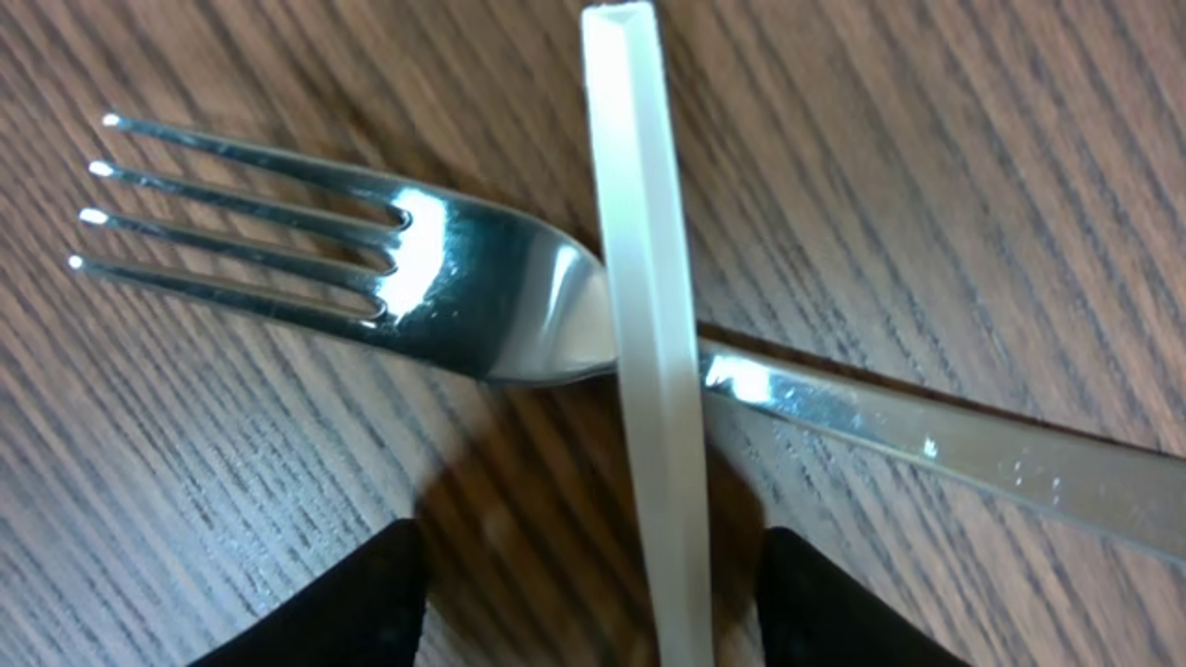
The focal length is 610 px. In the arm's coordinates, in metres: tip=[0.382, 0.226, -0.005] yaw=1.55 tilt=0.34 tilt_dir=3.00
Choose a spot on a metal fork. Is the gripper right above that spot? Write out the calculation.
Metal fork: at (488, 295)
Going straight down, the gripper lands at: (589, 541)
Offset right in the image: about -0.016 m
Offset up in the image: about 0.040 m
Image right, in the arm's axes = (cos(yaw), sin(yaw)) = (cos(1.55), sin(1.55)) = (0.021, 1.000)
Image up, in the arm's axes = (-sin(yaw), cos(yaw)) = (-1.000, 0.021)
Move = offset right * image right + offset up * image up = -0.016 * (0.021, 1.000) + 0.040 * (-1.000, 0.021) = (-0.040, -0.015) m
Goal = tip + move = (0.382, 0.226) + (-0.040, -0.015) = (0.342, 0.211) m
Distance to move = sqrt((-0.040)^2 + (-0.015)^2) = 0.043 m
Lined up (within 0.02 m)? 0.043 >= 0.02, so no
